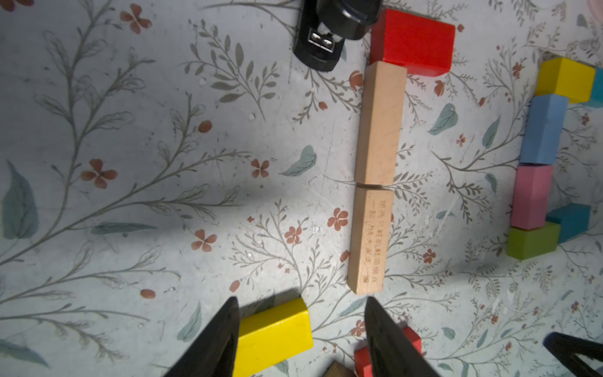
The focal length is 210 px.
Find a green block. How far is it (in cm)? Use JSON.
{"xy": [528, 244], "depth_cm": 21.7}
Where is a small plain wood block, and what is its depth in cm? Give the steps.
Location: (373, 200)
Endpoints: (362, 294), (375, 188)
Size in the image = √((375 − 362)² + (294 − 188)²) = 107 px
True size ≈ 7.5 cm
Depth = focal length × true size / size in the image = 210 × 7.5 / 107 = 14.7 cm
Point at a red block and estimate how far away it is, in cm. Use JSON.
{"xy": [411, 41], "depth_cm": 13.8}
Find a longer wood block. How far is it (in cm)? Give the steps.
Location: (384, 75)
Endpoints: (360, 121), (400, 125)
Size in the image = √((400 − 360)² + (125 − 121)²) = 40 px
True size ≈ 2.8 cm
Depth = focal length × true size / size in the image = 210 × 2.8 / 40 = 14.7 cm
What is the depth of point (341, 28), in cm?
10.0
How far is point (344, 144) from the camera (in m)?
0.151
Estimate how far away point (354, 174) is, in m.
0.157
